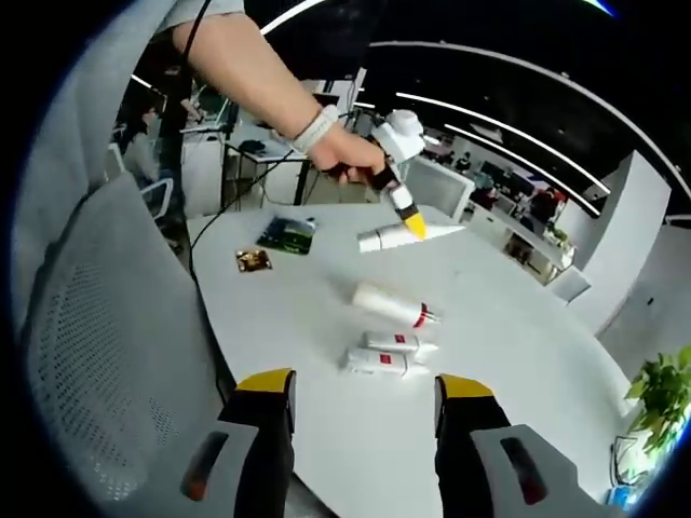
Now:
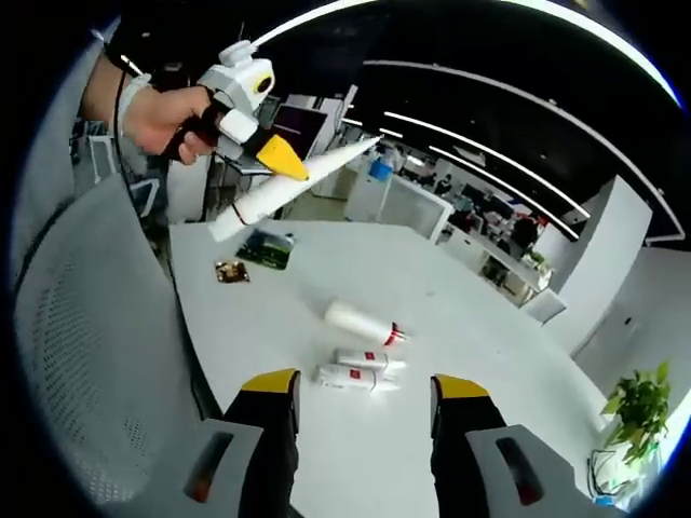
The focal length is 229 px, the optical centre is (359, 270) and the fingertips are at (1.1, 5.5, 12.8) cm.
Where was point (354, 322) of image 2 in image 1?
[382, 304]
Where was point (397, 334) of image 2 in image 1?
[427, 314]
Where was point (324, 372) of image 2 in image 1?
[353, 358]
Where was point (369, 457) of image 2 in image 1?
[400, 444]
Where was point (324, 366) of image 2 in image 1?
[353, 351]
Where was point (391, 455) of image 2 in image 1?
[422, 442]
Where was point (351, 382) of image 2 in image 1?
[381, 367]
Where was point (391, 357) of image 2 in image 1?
[421, 340]
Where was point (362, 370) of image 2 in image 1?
[392, 354]
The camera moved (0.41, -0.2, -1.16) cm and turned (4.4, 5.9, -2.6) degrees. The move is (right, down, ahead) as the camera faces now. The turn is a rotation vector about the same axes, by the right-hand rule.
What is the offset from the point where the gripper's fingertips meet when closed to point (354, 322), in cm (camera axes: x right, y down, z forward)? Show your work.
Same point in image 1: (382, 304)
Lens distortion: small
Without the rotation = (382, 304) rotated by (-4.4, -5.9, 2.6) degrees = (357, 323)
Parallax in x = 357 - 354 = 3 px, too small to triangulate
Depth by eye ≈ 37.8 cm
Right of the camera = (x - centre x) × depth / focal length = (354 - 359) × 37.8 / 229 = -0.8 cm
Down from the camera = (y - centre y) × depth / focal length = (322 - 270) × 37.8 / 229 = 8.6 cm
From the fingertips = (right, down, depth) - fingertips = (-0.8, 8.6, 37.8) - (1.1, 5.5, 12.8) = (-1.9, 3.1, 25.0) cm
Is that point where the fingertips would close? no
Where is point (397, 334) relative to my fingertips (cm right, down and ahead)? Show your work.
Same point in image 1: (427, 314)
Lens distortion: small
Without the rotation = (427, 314) rotated by (-4.4, -5.9, 2.6) degrees = (401, 334)
Parallax in x = 401 - 397 = 4 px, too small to triangulate
Depth by eye ≈ 38.6 cm
Right of the camera ≈ 6.6 cm
Down from the camera ≈ 11.1 cm
From the fingertips = (right, down, depth) - fingertips = (6.6, 11.1, 38.6) - (1.1, 5.5, 12.8) = (5.5, 5.6, 25.8) cm
Is that point where the fingertips would close? no
